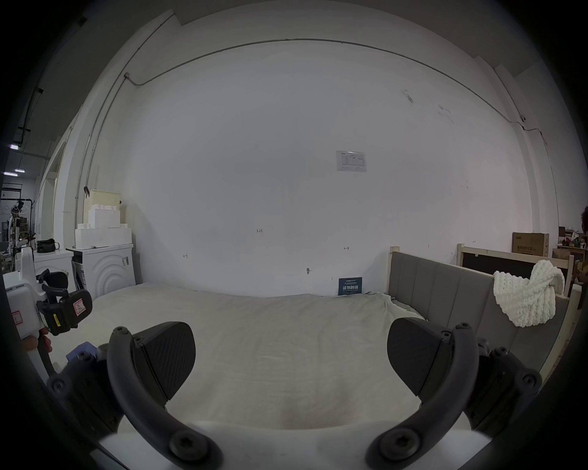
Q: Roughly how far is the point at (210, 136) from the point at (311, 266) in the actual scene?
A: 132.2 centimetres.
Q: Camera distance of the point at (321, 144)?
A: 116.5 centimetres.
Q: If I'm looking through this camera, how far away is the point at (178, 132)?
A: 119.3 centimetres.
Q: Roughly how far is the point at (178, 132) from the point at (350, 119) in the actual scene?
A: 152.8 centimetres.
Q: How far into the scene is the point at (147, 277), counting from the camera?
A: 124.8 centimetres.
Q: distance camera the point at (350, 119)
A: 114.7 centimetres.
